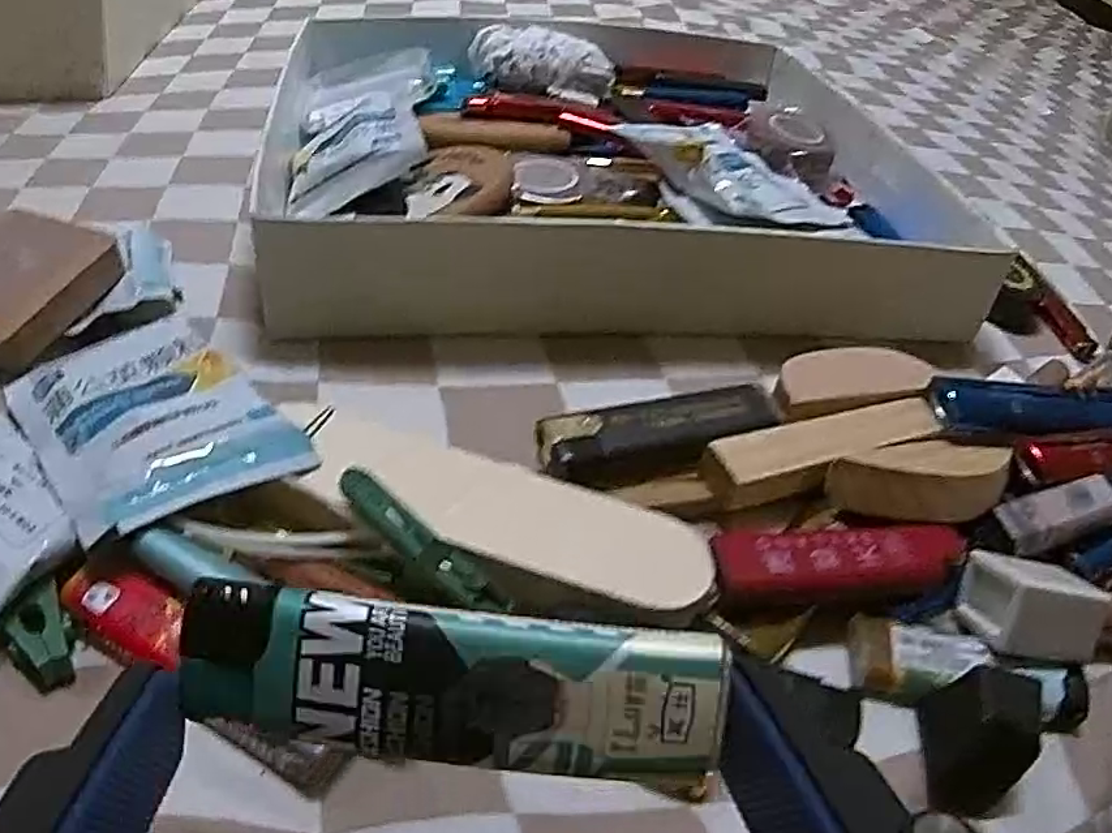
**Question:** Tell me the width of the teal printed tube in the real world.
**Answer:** 0.8 inches

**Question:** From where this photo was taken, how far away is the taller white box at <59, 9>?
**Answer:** 16.1 inches

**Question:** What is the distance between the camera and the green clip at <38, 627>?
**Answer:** 6.9 inches

